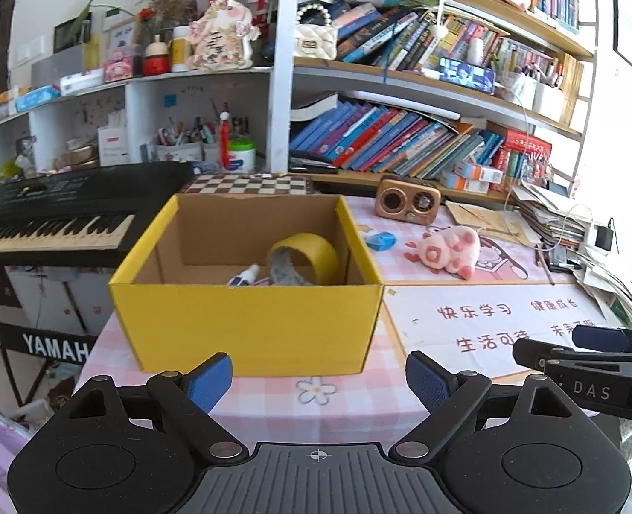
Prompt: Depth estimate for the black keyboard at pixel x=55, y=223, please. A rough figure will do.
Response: approximately 54 cm

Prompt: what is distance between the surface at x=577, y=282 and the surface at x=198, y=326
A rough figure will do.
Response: approximately 74 cm

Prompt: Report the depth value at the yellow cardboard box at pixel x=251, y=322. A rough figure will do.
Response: approximately 27 cm

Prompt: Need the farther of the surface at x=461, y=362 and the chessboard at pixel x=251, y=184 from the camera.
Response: the chessboard at pixel x=251, y=184

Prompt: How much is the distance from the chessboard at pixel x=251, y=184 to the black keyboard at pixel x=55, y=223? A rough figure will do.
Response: approximately 48 cm

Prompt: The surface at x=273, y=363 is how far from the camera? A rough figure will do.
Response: approximately 30 cm

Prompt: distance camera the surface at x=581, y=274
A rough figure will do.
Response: approximately 53 cm

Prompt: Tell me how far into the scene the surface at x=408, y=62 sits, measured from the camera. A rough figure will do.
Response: approximately 70 cm

